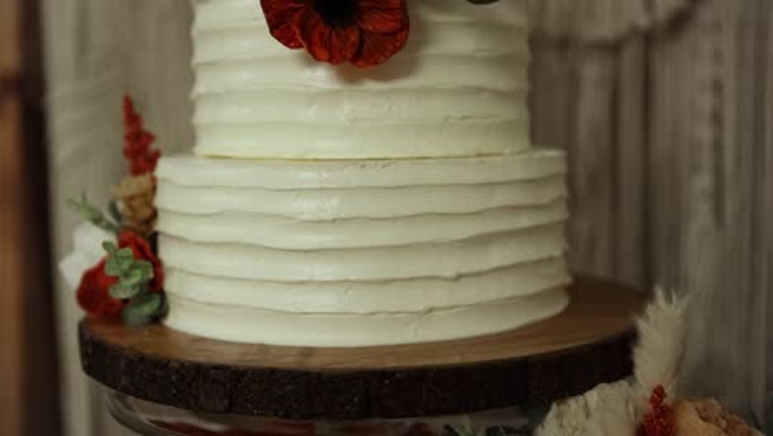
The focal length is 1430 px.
Q: need distance the red berry sprig at (137, 142) to the cake bottom tier at (362, 248)
Use m.
A: 0.189 m
Q: Is the red berry sprig at (137, 142) less than 0.4 m from the camera?
A: nope
Q: Which is farther out, the floral arrangement at (123, 240) or the tree slice cake stand at (372, 367)?
A: the floral arrangement
Q: Report the depth value at the cake bottom tier at (362, 248). Use m.
A: 0.704 m
Q: distance from the tree slice cake stand at (372, 367) to the floral arrangement at (123, 240)? Use m.
A: 0.199 m
Q: Please determine how far apart pixel (425, 215) and pixel (30, 349) are. Use m.
A: 0.408 m
